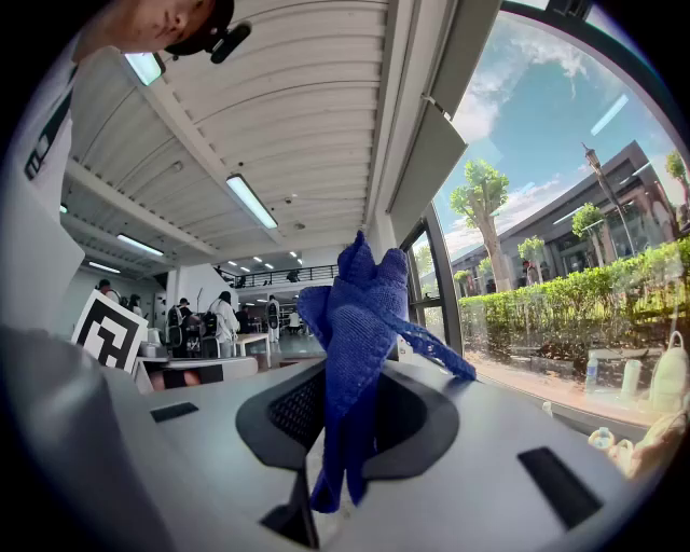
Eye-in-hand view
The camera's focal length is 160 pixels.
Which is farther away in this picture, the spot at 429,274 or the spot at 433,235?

the spot at 429,274

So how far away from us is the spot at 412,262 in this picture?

7.3 feet

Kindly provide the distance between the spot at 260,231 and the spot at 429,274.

10.7 feet

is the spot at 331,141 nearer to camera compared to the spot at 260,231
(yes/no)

yes

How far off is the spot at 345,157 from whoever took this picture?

6.0 feet

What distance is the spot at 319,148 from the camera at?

5.4 feet

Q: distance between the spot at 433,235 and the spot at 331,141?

5.1 feet

